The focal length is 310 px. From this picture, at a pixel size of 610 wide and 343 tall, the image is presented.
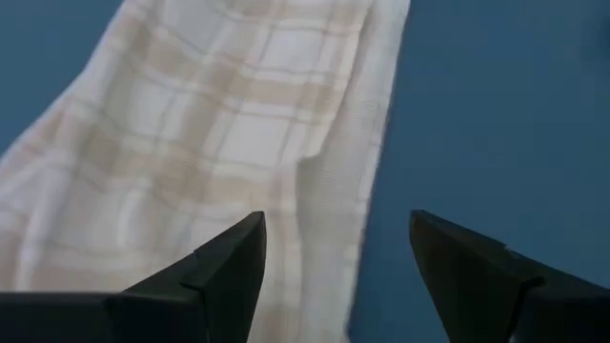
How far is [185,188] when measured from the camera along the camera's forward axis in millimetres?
185

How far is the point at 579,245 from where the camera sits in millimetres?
166

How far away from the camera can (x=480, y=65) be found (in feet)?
0.694

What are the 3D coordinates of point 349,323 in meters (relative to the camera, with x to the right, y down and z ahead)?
(0.021, 0.076, 0.158)

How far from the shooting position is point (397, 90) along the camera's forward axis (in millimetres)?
207

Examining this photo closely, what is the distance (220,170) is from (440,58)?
16.9 centimetres

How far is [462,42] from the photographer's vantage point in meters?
0.219

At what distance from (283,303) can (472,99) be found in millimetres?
173

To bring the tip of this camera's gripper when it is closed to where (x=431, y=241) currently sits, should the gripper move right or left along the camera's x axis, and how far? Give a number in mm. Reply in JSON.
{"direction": "right", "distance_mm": 26}

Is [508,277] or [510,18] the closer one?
[508,277]

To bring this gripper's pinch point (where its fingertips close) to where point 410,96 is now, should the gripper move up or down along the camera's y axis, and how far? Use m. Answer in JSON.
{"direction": "up", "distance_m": 0.071}

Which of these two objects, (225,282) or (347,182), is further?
(347,182)

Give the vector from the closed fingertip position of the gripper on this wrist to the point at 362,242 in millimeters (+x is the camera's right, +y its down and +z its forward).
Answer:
(21, 19, 63)

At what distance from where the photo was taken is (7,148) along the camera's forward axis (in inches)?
8.14

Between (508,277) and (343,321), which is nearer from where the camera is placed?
(508,277)

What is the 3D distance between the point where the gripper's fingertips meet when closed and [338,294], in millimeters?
69

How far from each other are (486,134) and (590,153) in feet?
0.197

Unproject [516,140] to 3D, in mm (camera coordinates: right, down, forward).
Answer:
(130, -21, 190)

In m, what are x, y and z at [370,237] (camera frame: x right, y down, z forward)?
(0.035, 0.035, 0.173)

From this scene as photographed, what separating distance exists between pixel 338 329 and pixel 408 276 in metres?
0.046

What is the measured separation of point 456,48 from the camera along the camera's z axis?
218mm

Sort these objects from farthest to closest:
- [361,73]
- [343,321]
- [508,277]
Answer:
[361,73], [343,321], [508,277]

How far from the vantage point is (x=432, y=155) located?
0.621ft

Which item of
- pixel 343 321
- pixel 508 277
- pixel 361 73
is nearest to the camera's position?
pixel 508 277

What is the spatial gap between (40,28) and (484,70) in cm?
34.3

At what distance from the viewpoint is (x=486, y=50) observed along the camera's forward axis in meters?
0.216

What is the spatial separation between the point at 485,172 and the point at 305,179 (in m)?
0.108
